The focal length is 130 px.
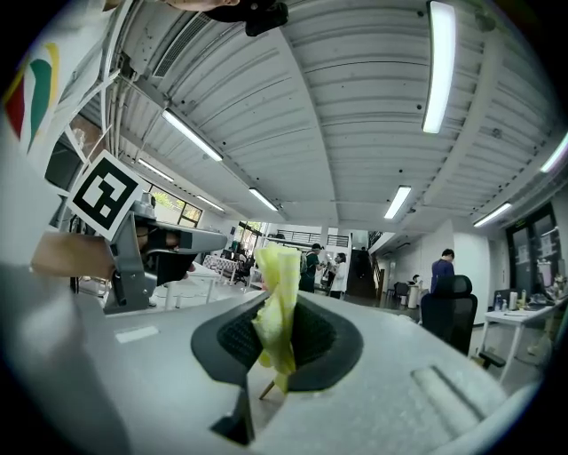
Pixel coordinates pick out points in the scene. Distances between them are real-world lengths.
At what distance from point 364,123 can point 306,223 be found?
3691mm

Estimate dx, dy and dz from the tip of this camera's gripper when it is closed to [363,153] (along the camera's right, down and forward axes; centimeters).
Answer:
(127.1, -113.8, 161.9)

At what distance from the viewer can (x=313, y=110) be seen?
47.28 inches

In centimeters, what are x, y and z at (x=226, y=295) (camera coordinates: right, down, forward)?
(-129.8, 171.3, 287.6)

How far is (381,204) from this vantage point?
8.915 ft

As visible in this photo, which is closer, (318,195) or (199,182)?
(318,195)

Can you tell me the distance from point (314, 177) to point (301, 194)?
0.81 metres

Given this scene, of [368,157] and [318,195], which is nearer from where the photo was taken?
[368,157]

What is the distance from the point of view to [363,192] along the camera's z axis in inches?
103.58

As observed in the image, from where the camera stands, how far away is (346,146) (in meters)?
1.71

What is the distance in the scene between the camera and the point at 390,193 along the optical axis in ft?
7.75

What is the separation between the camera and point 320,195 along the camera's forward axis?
3.21 m

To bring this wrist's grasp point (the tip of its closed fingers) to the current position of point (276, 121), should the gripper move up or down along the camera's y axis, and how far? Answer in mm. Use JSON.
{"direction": "up", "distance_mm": 1481}

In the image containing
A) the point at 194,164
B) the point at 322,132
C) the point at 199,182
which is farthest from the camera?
the point at 199,182

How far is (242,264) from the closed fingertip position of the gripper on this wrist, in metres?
4.82

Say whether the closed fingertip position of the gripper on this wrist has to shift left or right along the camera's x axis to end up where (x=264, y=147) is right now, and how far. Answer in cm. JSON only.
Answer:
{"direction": "left", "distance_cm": 26.9}

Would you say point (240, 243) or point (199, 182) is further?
point (240, 243)

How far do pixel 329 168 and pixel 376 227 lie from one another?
2.90m

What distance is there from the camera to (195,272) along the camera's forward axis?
1.22 m

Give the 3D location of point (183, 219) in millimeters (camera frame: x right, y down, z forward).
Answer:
(-4076, -176, 4893)

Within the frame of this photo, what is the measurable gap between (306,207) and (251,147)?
2.44 metres

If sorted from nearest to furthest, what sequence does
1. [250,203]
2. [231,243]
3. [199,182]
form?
1. [199,182]
2. [250,203]
3. [231,243]

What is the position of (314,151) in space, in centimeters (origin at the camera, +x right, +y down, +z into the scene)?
(54.7, -117.7, 198.7)

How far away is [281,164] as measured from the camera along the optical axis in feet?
8.15

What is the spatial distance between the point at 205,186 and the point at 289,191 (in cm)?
283.2

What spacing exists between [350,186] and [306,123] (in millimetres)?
1608

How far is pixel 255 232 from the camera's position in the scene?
221.14 inches
